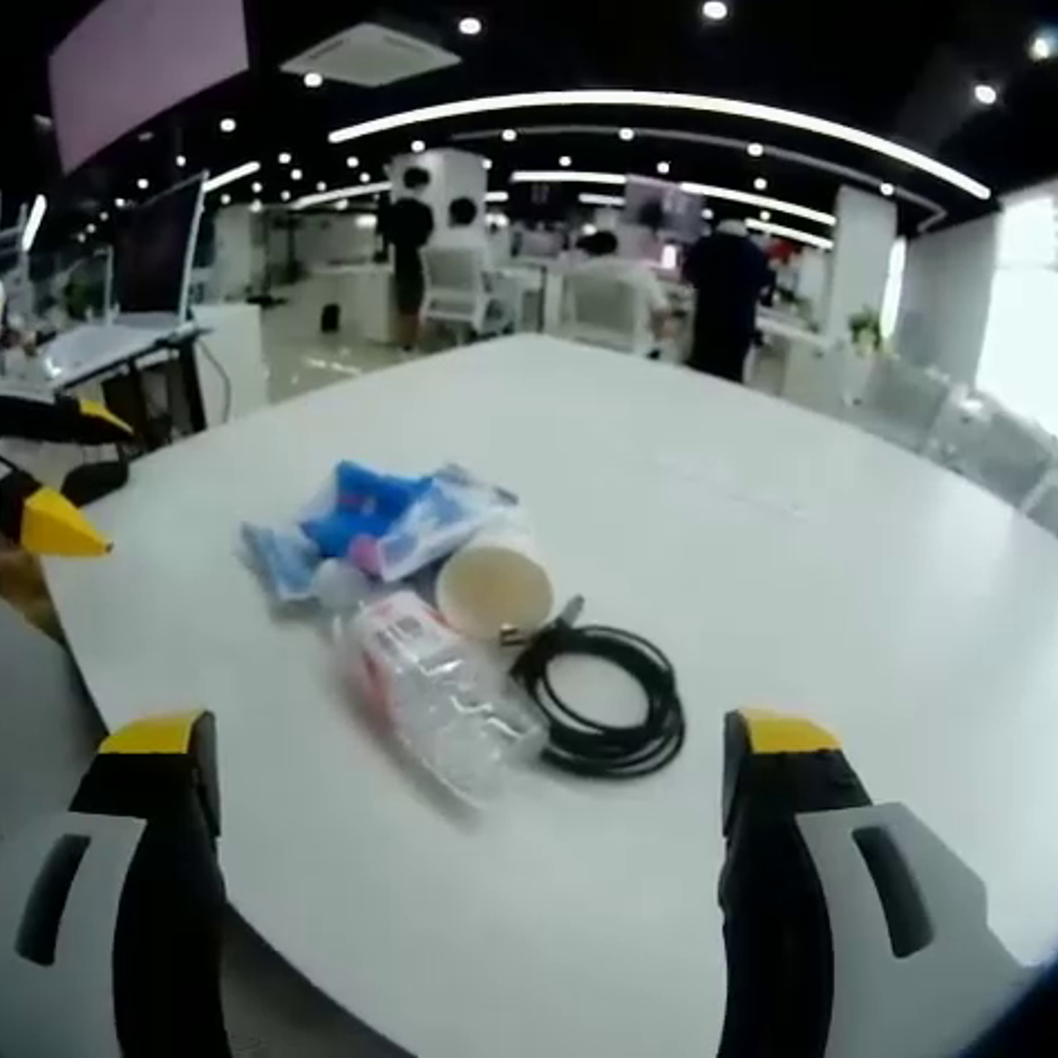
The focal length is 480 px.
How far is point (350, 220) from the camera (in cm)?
516.2
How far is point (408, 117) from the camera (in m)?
3.673
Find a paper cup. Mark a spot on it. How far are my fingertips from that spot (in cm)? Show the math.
Where the fingertips would meet: pixel (503, 705), depth ≈ 12.8 cm
Paper cup: pixel (490, 587), depth ≈ 28.8 cm
Forward = object depth - fingertip depth = 28.8 - 12.8 = 16.0 cm
Right of the fingertips ≈ 0.5 cm
Down from the fingertips ≈ -0.9 cm
Distance = √(forward² + right² + down²) = √(16.0² + 0.5² + (-0.9)²) = 16.0 cm
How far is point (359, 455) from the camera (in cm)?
53.6
